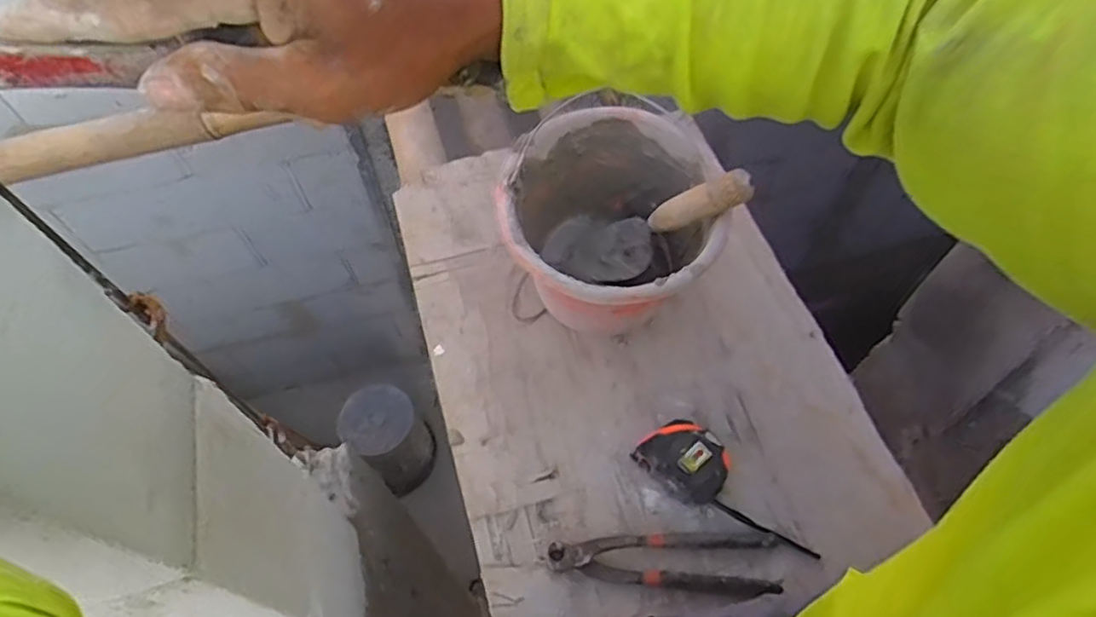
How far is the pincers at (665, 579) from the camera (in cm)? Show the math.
Edges: (548, 547), (776, 546)
True size: about 21.7 cm
Size in the image = sqrt((776 - 548)^2 + (547 - 546)^2) = 228 px
Focal length: about 640 px
Distance from the camera = focal length * true size / size in the image = 640 * 21.7 / 228 = 60.9 cm
